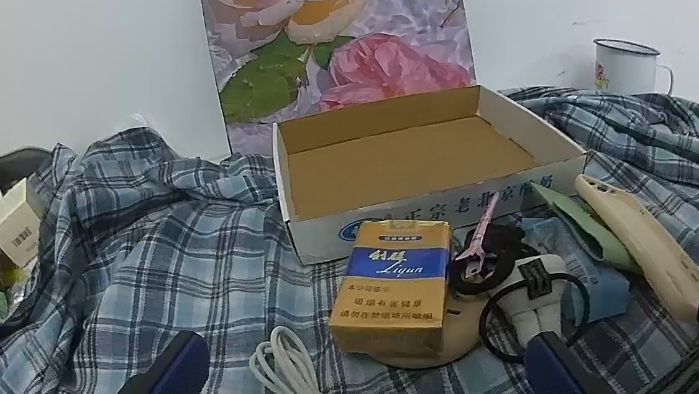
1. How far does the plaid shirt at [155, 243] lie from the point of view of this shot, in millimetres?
266 millimetres.
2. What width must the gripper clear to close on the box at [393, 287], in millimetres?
53 millimetres.
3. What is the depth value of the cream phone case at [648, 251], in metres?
0.183 metres.
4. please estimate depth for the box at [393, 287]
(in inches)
7.3 inches.
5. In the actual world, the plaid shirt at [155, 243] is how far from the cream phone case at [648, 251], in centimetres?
34.4 centimetres.
